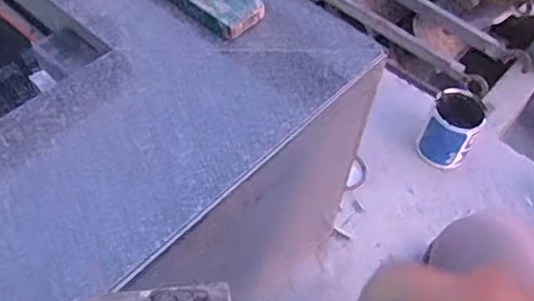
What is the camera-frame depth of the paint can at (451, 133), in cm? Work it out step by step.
Edges: (470, 91), (432, 165)
Real size across the line of sight ≈ 15.7 cm
Apparent size = √((470 − 432)² + (165 − 91)²) = 83 px
Focal length ≈ 560 px
Depth = focal length × real size ÷ apparent size = 560 × 15.7 ÷ 83 = 105.9 cm
